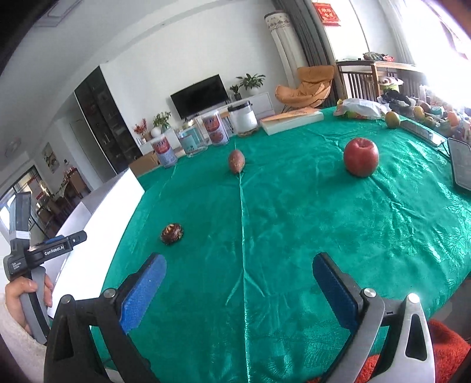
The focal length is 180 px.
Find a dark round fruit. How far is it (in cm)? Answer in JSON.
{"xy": [172, 232], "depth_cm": 30.0}
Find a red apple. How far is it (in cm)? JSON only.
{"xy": [360, 157], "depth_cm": 23.8}
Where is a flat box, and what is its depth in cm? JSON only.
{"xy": [292, 118], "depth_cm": 53.1}
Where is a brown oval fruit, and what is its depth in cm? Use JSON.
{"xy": [236, 160], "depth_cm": 40.4}
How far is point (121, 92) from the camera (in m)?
2.313
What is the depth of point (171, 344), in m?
0.158
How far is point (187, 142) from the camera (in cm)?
61.4
